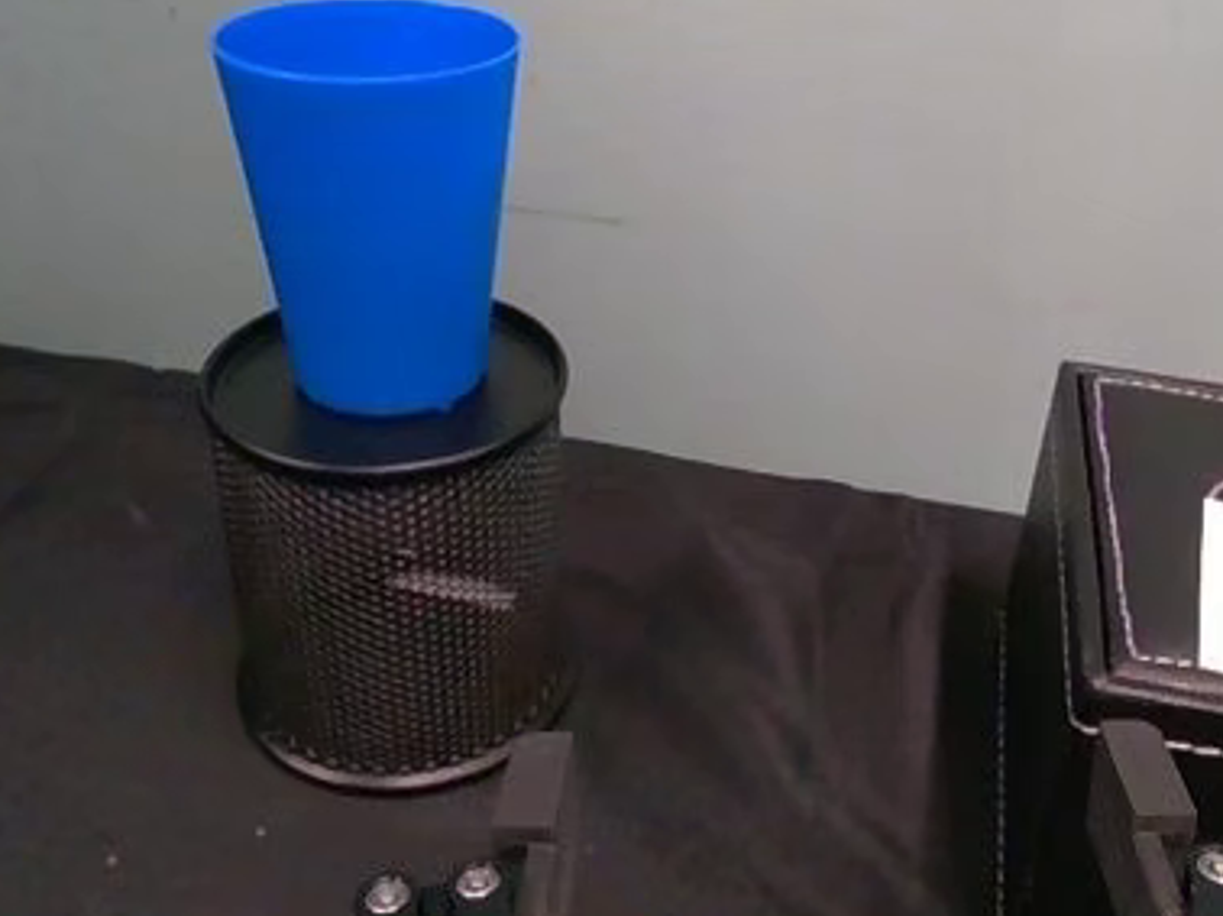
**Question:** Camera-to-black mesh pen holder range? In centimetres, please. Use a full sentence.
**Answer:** The black mesh pen holder is at a depth of 28.0 centimeters.

